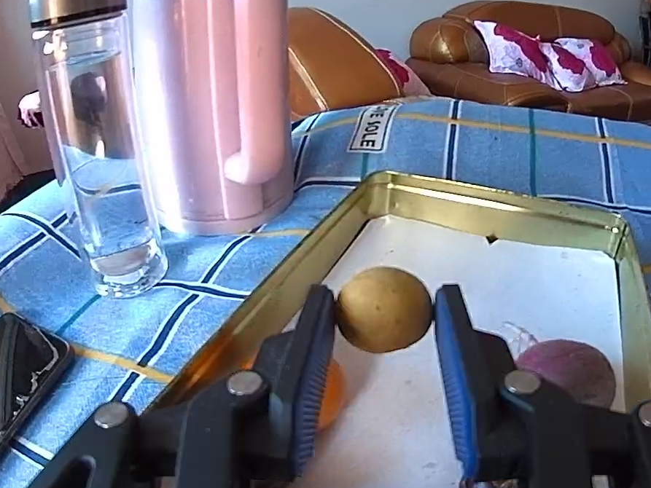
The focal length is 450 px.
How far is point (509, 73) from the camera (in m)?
2.297
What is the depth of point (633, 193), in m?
0.376
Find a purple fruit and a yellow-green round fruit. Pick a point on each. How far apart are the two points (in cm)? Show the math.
Purple fruit: at (577, 367), depth ≈ 16.3 cm
Yellow-green round fruit: at (382, 307), depth ≈ 11.3 cm
Offset across the image ≈ 9.3 cm
Depth offset = 16.3 - 11.3 = 5.0 cm
Straight-line distance = sqrt(offset across the image^2 + depth offset^2) = sqrt(9.3^2 + 5.0^2) = 10.6 cm
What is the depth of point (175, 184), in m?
0.318
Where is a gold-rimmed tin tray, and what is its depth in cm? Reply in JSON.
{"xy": [390, 209], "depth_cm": 34.9}
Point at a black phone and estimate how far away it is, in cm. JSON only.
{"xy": [25, 363], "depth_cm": 18.2}
